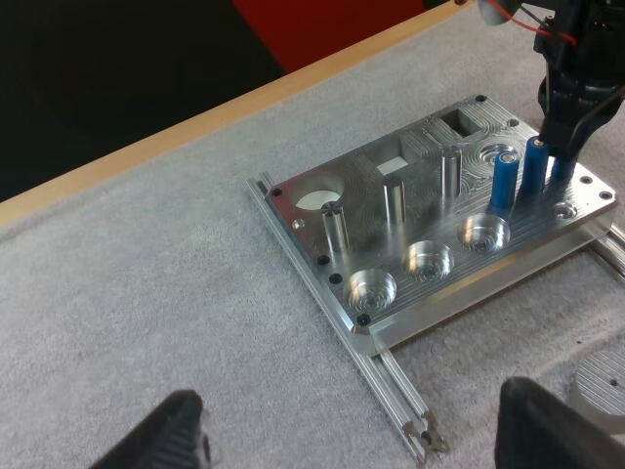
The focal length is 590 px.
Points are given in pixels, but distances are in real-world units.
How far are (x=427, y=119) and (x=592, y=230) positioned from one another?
18.4 cm

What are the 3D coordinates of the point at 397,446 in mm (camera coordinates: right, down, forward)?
(53, 145, 433)

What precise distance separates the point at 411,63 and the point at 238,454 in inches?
20.23

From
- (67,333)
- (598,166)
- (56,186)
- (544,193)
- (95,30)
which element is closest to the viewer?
(544,193)

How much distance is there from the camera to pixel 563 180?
0.498 metres

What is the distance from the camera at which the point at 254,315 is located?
52.8 centimetres

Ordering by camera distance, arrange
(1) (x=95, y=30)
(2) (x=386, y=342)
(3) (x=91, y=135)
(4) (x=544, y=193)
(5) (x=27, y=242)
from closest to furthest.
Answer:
1. (2) (x=386, y=342)
2. (4) (x=544, y=193)
3. (5) (x=27, y=242)
4. (1) (x=95, y=30)
5. (3) (x=91, y=135)

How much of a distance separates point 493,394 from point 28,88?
2.075 feet

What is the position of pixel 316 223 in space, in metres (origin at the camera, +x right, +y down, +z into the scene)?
(-0.007, -0.019, 0.509)

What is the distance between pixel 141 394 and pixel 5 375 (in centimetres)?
13.3

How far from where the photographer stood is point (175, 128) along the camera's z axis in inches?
28.90

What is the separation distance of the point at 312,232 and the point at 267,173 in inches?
5.73

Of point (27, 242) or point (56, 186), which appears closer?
point (27, 242)

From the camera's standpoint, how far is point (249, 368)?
0.493 metres

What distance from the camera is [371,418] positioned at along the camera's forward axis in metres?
0.449

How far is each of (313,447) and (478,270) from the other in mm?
181

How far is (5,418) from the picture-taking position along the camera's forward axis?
1.627 feet

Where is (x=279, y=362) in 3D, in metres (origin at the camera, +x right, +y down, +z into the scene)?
(-0.038, 0.097, 0.493)

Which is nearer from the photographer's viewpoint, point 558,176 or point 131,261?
point 558,176

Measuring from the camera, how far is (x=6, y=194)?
741 millimetres

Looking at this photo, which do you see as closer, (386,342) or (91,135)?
(386,342)

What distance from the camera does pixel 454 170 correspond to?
0.486 m

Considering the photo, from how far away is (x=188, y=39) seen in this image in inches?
32.59
